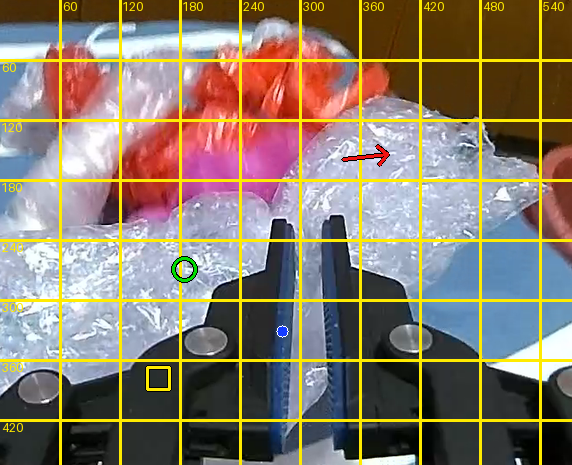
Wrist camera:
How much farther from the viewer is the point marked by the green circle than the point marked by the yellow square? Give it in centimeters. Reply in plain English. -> That's about 6.4 cm.
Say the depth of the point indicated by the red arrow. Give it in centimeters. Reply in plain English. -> Somewhere near 15.0 cm.
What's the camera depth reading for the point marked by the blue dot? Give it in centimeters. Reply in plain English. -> Its depth is about 9.1 cm.
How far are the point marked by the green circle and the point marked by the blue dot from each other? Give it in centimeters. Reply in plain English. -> About 5.4 cm.
